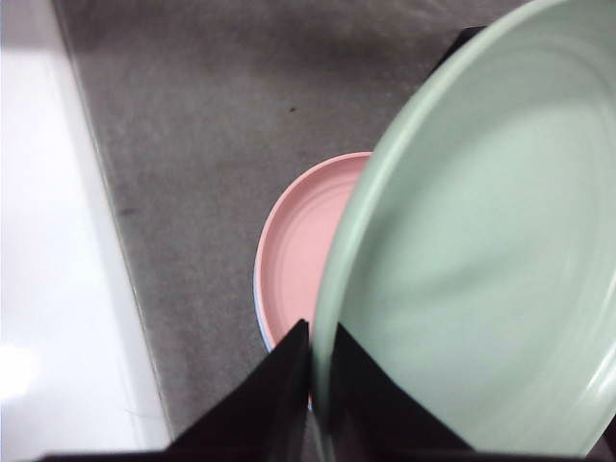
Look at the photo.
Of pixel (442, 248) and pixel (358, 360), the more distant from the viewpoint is pixel (442, 248).
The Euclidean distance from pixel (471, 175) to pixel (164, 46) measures 12.2 inches.
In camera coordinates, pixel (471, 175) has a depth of 5.2 inches.
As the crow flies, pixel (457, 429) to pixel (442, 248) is 3.0 inches.
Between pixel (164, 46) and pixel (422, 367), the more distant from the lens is pixel (164, 46).
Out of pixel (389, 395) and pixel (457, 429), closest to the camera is pixel (389, 395).
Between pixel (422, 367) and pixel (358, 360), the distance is 2.4 inches.
